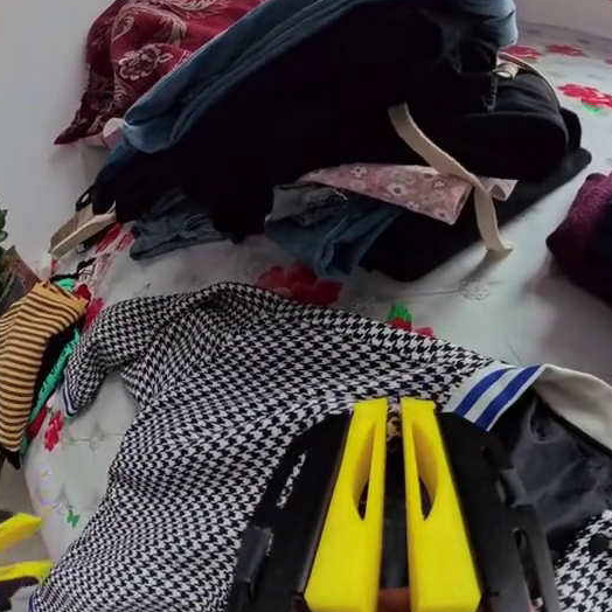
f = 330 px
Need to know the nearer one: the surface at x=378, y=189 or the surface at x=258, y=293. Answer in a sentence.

Checking the surface at x=378, y=189 against the surface at x=258, y=293, the one with less depth is the surface at x=378, y=189.

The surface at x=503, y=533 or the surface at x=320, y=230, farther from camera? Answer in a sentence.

Seen from the camera, of the surface at x=503, y=533 and the surface at x=320, y=230 the further one is the surface at x=320, y=230.

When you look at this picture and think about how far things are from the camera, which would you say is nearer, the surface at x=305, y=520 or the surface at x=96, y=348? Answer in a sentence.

Of the surface at x=305, y=520 and the surface at x=96, y=348, the camera is closer to the surface at x=305, y=520.

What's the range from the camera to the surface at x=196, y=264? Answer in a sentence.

The surface at x=196, y=264 has a depth from the camera of 0.540 m.

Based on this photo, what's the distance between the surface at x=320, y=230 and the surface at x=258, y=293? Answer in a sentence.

From the surface at x=320, y=230 to the surface at x=258, y=293 it is 0.132 m.

